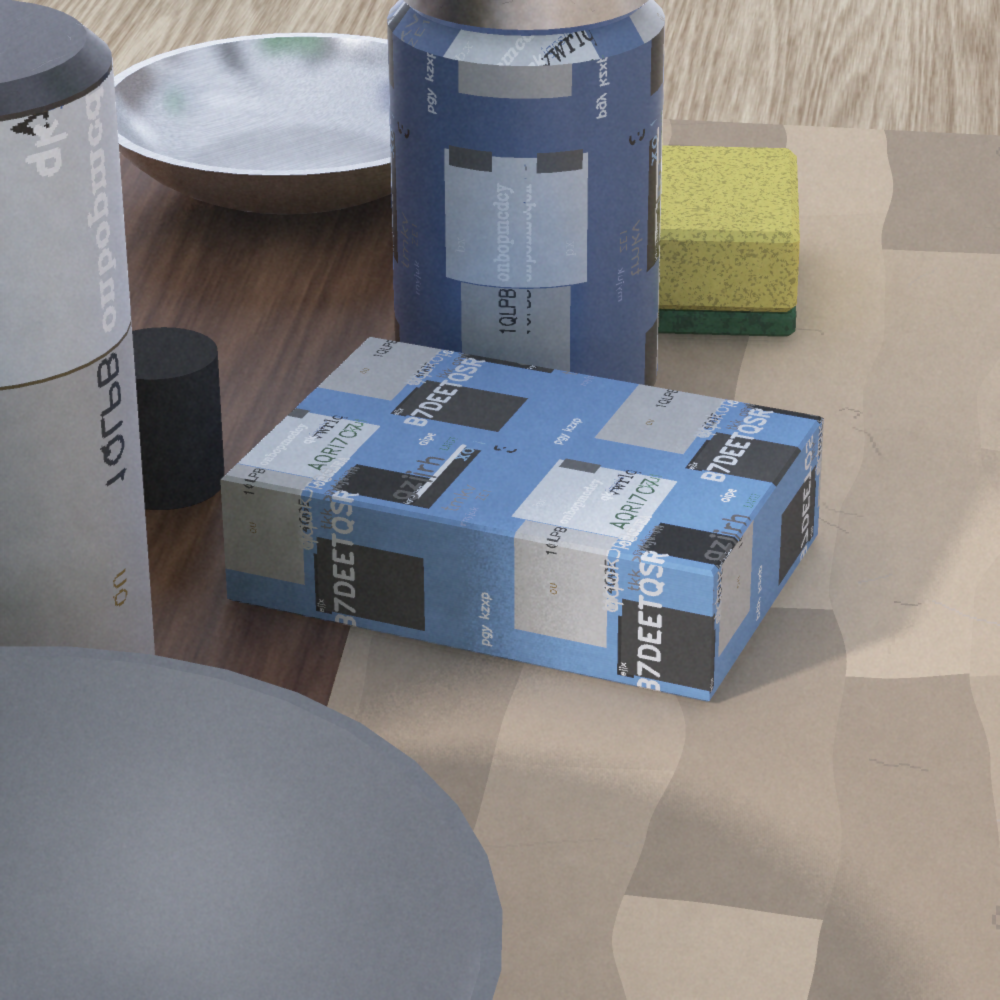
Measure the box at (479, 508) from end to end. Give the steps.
True size ≈ 11.6 cm
Edge pixels: (235, 465), (797, 564)
Size in pixels = √((797 − 235)² + (564 − 465)²) = 571 px
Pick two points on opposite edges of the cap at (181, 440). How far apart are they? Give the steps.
True size ≈ 3.9 cm
Edge pixels: (173, 327), (186, 506)
Size in pixels = √((186 − 173)² + (506 − 327)²) = 179 px
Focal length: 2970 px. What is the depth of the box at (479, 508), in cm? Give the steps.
Depth = focal length × true size / size in pixels = 2970 × 11.6 / 571 = 60.3 cm
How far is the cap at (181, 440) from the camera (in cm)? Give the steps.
Depth = focal length × true size / size in pixels = 2970 × 3.9 / 179 = 64.7 cm
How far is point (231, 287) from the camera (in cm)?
73.7
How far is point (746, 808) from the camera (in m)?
0.537
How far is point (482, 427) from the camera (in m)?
0.606
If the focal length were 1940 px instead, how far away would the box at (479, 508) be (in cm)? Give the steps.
Depth = focal length × true size / size in pixels = 1940 × 11.6 / 571 = 39.4 cm
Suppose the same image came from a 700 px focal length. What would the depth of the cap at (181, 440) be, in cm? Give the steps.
Depth = focal length × true size / size in pixels = 700 × 3.9 / 179 = 15.3 cm
